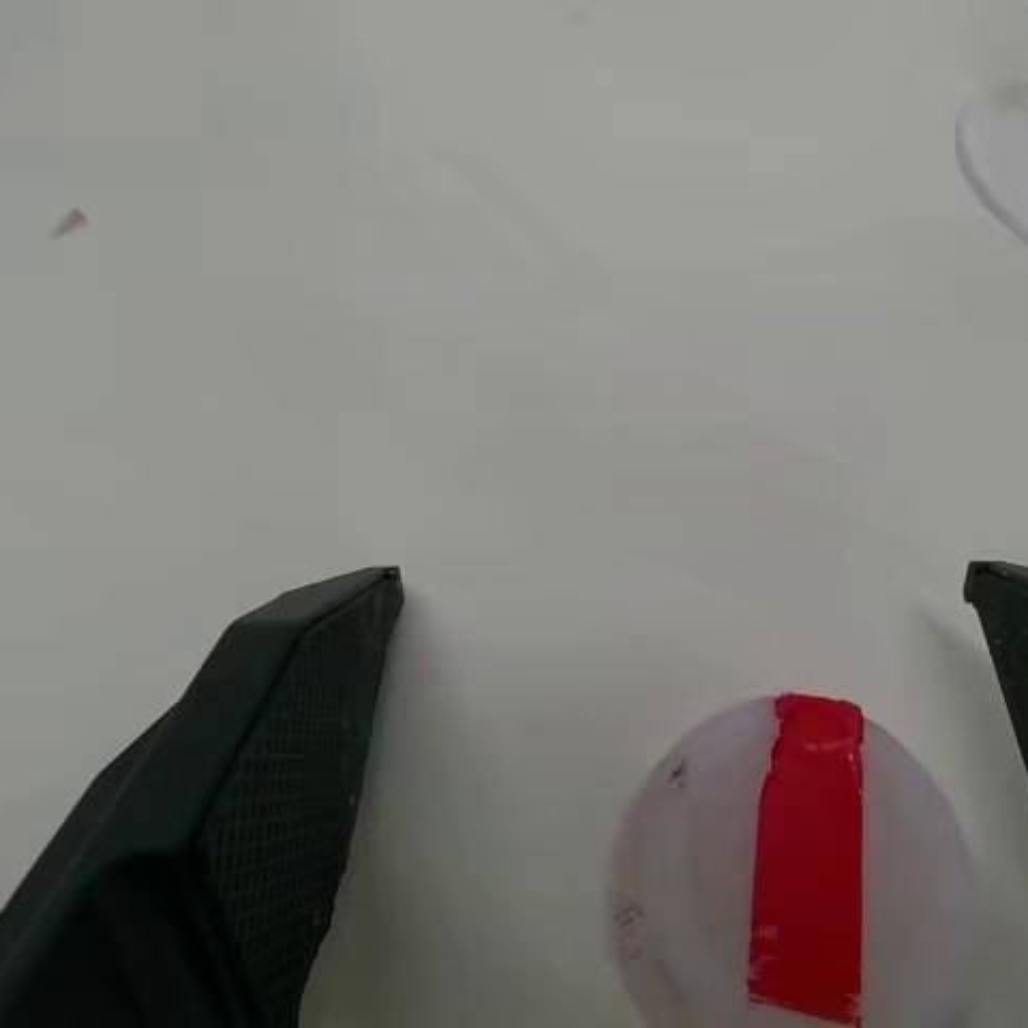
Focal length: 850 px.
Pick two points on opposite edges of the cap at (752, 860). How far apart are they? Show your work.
Actual span ≈ 3.9 cm
Endpoints: (613, 860), (969, 860)
Span in pixels = 969 − 613 = 356 px
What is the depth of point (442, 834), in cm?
9.3
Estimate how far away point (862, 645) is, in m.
0.112
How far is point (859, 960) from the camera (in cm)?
7.8
